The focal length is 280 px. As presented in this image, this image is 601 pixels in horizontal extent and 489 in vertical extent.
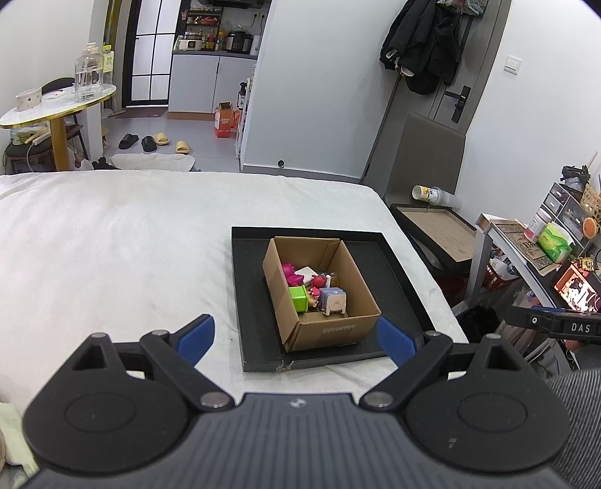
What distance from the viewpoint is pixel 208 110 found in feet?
8.549

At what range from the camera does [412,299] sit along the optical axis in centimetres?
64.1

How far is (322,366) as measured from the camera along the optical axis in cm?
47.7

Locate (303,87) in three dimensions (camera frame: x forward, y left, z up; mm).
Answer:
(1630, -27, 1064)

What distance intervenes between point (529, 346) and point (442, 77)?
53.37 inches

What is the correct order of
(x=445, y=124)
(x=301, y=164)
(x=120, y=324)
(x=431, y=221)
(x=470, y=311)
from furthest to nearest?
(x=301, y=164) > (x=445, y=124) > (x=431, y=221) > (x=470, y=311) > (x=120, y=324)

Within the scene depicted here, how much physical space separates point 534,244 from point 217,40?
3268 mm

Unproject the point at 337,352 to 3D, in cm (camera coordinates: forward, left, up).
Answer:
(50.1, -7.2, -19.1)

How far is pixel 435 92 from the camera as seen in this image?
51.32 inches

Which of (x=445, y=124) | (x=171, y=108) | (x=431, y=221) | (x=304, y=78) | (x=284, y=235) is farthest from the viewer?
(x=171, y=108)

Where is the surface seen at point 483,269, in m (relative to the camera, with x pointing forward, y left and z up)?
(0.745, -0.577, -0.058)

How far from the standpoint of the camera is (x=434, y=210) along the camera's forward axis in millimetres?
1166

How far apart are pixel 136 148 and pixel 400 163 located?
1.979m

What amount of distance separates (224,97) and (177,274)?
8.624 ft

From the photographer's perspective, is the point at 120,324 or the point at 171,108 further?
the point at 171,108

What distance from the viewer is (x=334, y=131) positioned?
1.863m

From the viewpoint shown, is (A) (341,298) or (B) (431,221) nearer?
(A) (341,298)

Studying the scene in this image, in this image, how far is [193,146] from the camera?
2.131 m

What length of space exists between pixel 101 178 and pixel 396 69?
1.663 metres

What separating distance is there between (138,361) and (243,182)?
34.57 inches

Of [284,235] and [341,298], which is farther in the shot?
[284,235]

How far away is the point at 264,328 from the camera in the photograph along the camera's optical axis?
0.505 meters

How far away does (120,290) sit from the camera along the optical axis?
0.486 m
